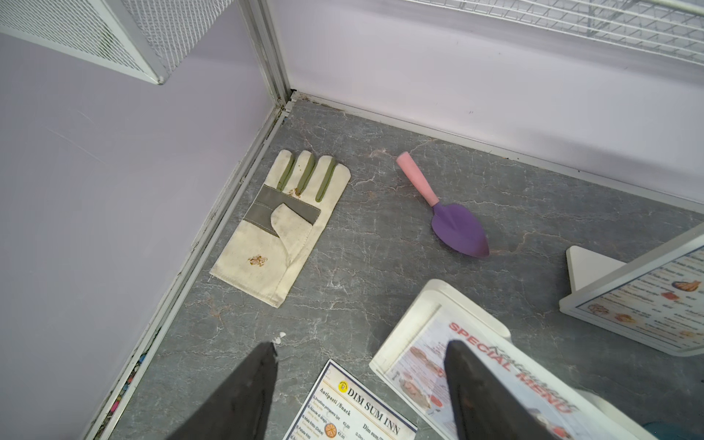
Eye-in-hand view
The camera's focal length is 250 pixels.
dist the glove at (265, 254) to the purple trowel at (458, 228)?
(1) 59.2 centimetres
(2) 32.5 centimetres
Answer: (2) 32.5 centimetres
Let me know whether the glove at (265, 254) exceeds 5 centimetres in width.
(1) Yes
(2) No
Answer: (1) Yes
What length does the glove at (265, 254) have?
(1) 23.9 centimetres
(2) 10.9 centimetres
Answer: (1) 23.9 centimetres
